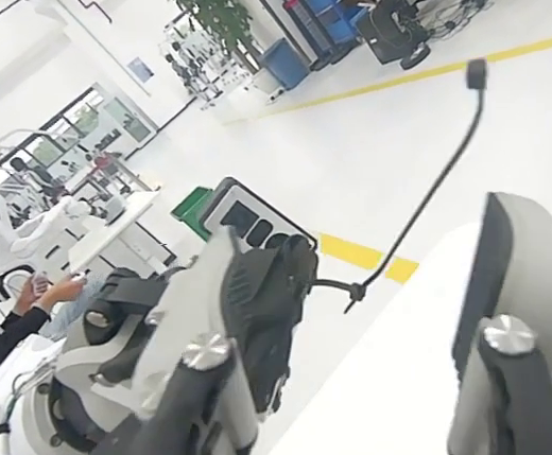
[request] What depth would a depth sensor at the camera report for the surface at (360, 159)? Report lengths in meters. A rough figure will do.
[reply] 2.7 metres.
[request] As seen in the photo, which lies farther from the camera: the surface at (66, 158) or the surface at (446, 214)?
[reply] The surface at (66, 158).
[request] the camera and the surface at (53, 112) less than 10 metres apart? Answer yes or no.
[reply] Yes.
